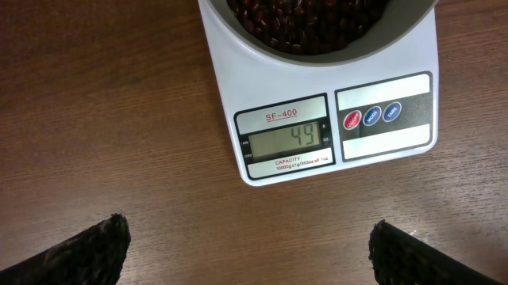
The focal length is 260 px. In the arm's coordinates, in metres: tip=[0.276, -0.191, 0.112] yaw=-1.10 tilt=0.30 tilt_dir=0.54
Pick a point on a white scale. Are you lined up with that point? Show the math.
White scale: at (321, 119)
Spot straight below the gripper: (256, 166)
Offset right in the picture ~ 0.048 m
Offset up in the picture ~ 0.036 m
Picture right, in the arm's axes = (cos(yaw), sin(yaw)) = (cos(-1.10), sin(-1.10)) = (0.454, -0.891)
Picture up, in the arm's axes = (-sin(yaw), cos(yaw)) = (0.891, 0.454)
Move = offset right * picture right + offset up * picture up = 0.048 * (0.454, -0.891) + 0.036 * (0.891, 0.454) = (0.054, -0.026) m
Goal = tip + move = (0.276, -0.191) + (0.054, -0.026) = (0.330, -0.217) m
Distance to move = sqrt(0.054**2 + (-0.026)**2) = 0.060 m
Lined up (within 0.02 m)? 0.060 >= 0.02, so no
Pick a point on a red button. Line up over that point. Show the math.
Red button: at (353, 118)
Spot straight below the gripper: (256, 166)
Offset right in the picture ~ 0.070 m
Offset up in the picture ~ 0.037 m
Picture right, in the arm's axes = (cos(yaw), sin(yaw)) = (cos(-1.10), sin(-1.10)) = (0.454, -0.891)
Picture up, in the arm's axes = (-sin(yaw), cos(yaw)) = (0.891, 0.454)
Move = offset right * picture right + offset up * picture up = 0.070 * (0.454, -0.891) + 0.037 * (0.891, 0.454) = (0.065, -0.046) m
Goal = tip + move = (0.276, -0.191) + (0.065, -0.046) = (0.341, -0.237) m
Distance to move = sqrt(0.065**2 + (-0.046)**2) = 0.080 m
Lined up already (within 0.02 m)? 0.080 >= 0.02, so no
